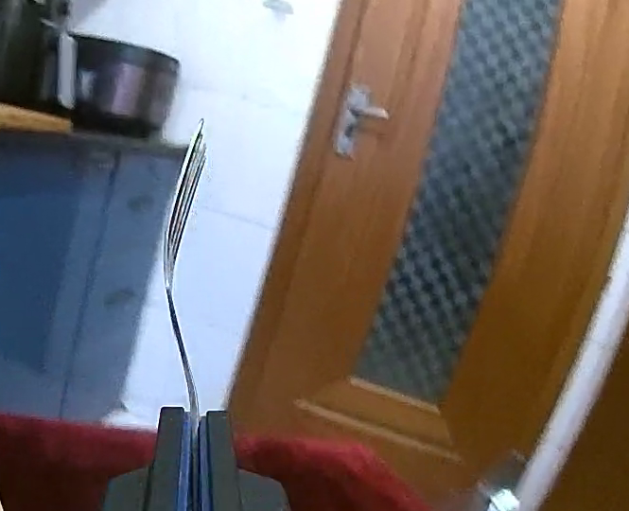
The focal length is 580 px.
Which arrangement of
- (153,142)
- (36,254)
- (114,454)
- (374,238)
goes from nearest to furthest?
(114,454), (36,254), (153,142), (374,238)

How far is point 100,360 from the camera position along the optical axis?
1343mm

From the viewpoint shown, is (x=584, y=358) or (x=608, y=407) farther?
(x=584, y=358)

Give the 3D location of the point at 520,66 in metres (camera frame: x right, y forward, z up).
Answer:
(0.539, 1.373, 0.472)

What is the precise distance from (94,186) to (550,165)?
42.36 inches

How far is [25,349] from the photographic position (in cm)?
95.9

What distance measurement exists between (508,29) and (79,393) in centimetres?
138.9

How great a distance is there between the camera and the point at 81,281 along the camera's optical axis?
1.111 meters

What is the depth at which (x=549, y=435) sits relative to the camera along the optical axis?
1.458 m

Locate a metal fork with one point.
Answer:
(175,237)

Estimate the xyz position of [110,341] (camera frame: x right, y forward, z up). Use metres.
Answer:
(-0.499, 1.368, -0.212)

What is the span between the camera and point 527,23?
135.4cm

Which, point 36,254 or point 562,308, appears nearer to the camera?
point 36,254

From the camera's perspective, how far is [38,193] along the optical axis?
0.852m

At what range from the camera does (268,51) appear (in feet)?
4.689

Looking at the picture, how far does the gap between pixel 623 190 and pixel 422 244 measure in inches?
22.25

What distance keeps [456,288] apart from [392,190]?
0.295m

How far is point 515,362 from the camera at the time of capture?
1.459 m
